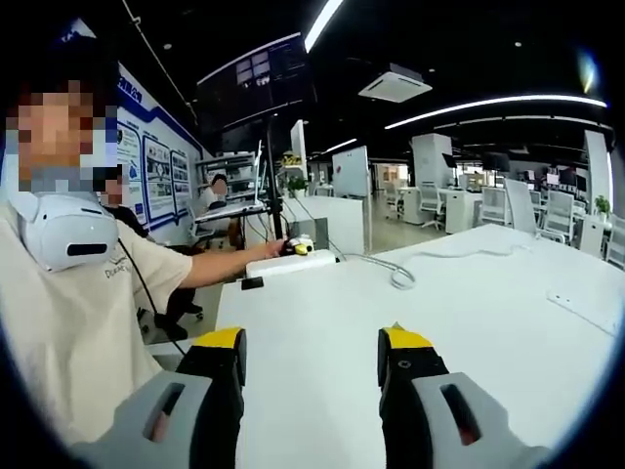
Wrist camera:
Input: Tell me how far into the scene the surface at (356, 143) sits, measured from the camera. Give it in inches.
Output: Approx. 207.4 in.
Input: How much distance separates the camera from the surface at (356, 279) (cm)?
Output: Approx. 41.8 cm.
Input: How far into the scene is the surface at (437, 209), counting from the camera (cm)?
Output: Approx. 310.2 cm.
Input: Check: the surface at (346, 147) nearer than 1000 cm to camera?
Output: Yes.
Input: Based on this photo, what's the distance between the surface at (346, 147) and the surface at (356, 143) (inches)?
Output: Approx. 13.0 in.
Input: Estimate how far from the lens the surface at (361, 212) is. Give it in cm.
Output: Approx. 205.5 cm.
